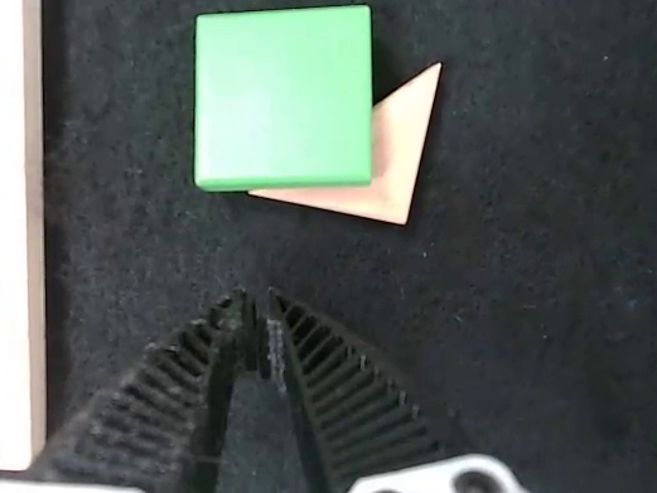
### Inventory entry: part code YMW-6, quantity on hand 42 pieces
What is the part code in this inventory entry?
YMW-6

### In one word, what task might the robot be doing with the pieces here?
Stacking

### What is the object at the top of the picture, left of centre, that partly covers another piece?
a green square block

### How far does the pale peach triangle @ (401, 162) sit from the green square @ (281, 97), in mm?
~29 mm

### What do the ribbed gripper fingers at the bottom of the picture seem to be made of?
They seem to be made of black plastic or rubber.

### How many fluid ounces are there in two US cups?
16 fluid ounces

